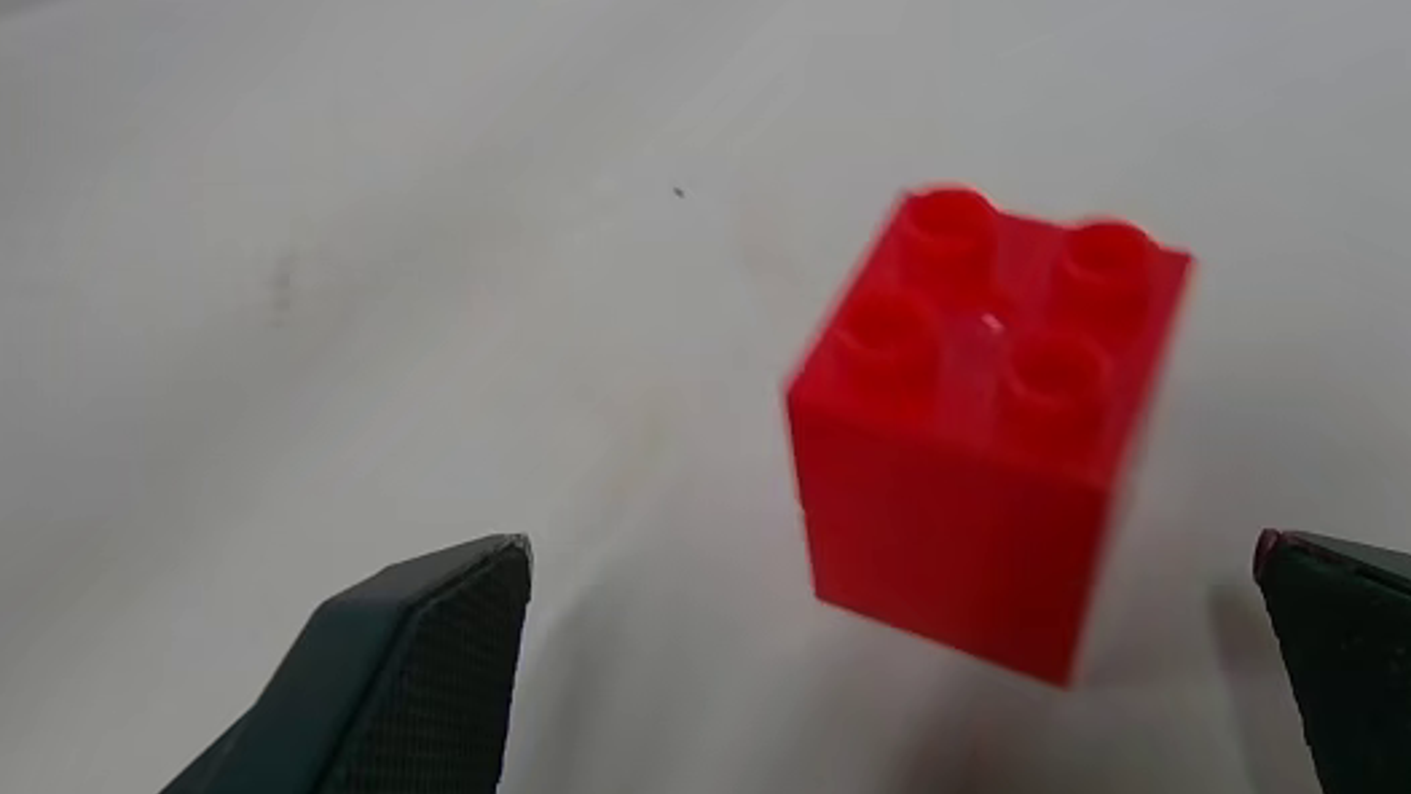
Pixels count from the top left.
the red cube located at (991, 425) length estimate: 4.4 centimeters
the red cube located at (991, 425) width estimate: 3.0 centimeters
viewer distance to the red cube located at (991, 425): 8.9 centimeters
